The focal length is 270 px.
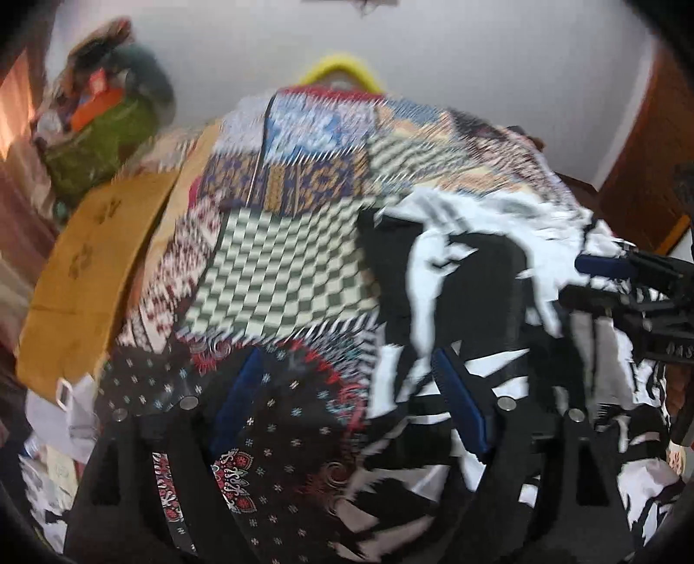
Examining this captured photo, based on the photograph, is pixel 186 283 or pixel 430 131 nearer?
pixel 186 283

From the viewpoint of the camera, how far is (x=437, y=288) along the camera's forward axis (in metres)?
0.19

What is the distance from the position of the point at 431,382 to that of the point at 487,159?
1.492 ft

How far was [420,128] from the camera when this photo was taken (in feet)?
1.51

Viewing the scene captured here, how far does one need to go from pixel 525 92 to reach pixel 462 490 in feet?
5.57

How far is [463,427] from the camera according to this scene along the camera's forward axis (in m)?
0.07

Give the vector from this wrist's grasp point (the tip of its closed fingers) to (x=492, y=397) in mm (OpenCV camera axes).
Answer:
(48, 4, -58)

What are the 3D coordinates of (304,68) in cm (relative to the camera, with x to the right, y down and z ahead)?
(-19.8, -96.3, 91.9)

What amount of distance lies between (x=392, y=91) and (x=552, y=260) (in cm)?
122.7

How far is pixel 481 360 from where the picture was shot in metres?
0.16

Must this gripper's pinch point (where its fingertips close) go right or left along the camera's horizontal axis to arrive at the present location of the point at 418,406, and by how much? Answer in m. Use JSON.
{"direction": "right", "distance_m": 0.045}

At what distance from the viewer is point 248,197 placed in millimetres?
334

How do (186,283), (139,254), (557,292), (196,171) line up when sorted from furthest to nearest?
1. (196,171)
2. (139,254)
3. (186,283)
4. (557,292)

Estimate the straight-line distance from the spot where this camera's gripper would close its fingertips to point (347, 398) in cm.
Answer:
5.6

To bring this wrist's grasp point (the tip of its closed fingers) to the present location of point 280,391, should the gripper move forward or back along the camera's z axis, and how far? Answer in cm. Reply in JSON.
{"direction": "forward", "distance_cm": 4.4}

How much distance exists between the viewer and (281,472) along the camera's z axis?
13.8 cm

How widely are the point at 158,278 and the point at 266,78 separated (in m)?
1.18

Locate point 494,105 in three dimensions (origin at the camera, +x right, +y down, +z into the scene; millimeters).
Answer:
(794, -949, 1054)

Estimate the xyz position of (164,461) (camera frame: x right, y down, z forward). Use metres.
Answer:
(-0.133, 0.132, 0.123)

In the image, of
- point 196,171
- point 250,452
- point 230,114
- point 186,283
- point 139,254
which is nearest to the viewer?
point 250,452

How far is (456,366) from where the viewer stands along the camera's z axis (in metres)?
0.09

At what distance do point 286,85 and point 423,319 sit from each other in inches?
50.51

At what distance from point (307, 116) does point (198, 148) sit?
223 millimetres

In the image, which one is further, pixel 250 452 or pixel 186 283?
pixel 186 283

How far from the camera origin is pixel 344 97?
47.3cm

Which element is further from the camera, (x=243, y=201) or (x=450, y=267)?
(x=243, y=201)

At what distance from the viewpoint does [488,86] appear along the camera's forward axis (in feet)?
3.16
